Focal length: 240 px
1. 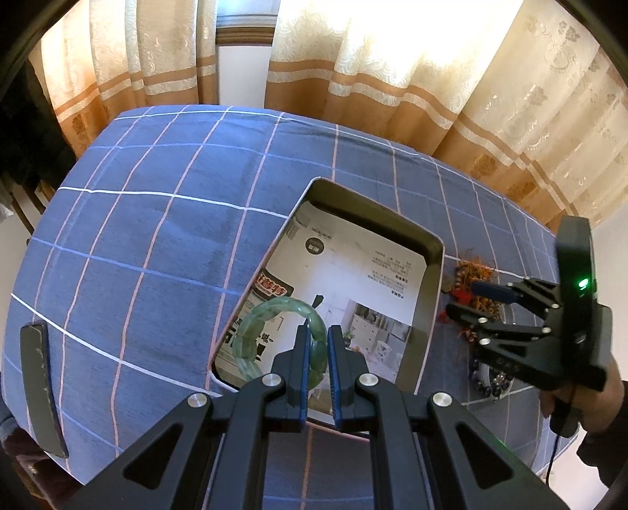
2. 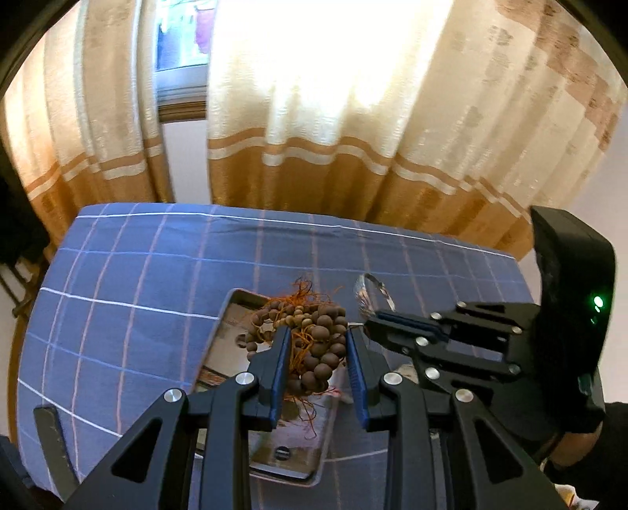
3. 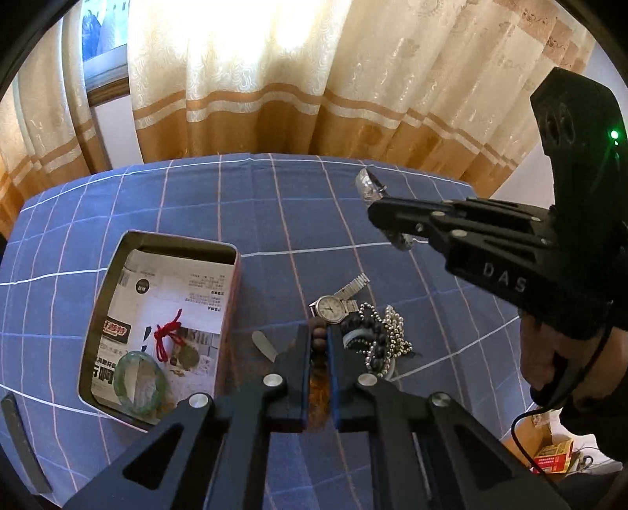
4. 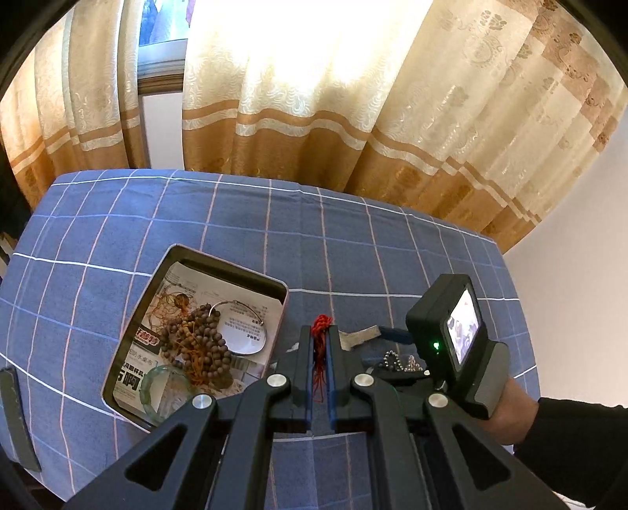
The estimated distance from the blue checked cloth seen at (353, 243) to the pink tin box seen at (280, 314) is 17 cm.
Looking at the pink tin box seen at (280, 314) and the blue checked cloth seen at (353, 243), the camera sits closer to the pink tin box.
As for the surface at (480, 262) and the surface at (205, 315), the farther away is the surface at (480, 262).
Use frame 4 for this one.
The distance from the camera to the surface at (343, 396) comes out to 7 cm.
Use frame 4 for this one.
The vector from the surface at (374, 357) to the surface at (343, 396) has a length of 24 cm.
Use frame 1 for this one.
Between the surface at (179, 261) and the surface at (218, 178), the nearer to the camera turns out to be the surface at (179, 261).
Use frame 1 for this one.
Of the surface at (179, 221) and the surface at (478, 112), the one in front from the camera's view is the surface at (179, 221).
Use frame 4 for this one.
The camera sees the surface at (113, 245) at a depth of 25 cm.
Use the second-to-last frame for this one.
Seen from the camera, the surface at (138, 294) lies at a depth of 23 cm.
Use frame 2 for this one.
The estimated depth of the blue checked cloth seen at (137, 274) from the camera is 29 cm.
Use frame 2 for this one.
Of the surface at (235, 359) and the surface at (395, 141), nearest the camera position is the surface at (235, 359).
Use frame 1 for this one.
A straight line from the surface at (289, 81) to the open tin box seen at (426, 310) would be 64 cm long.
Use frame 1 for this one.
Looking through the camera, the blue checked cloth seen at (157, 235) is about 21 cm away.
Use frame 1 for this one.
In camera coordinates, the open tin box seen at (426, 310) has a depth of 21 cm.
